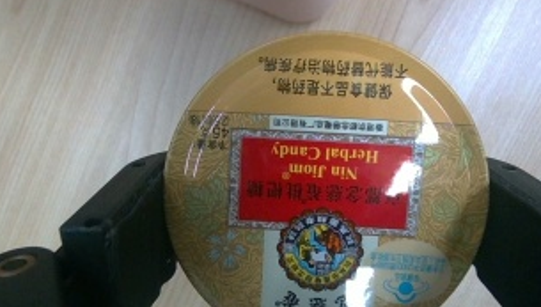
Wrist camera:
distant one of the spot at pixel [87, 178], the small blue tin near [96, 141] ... small blue tin not found
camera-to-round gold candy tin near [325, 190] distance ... 3 inches
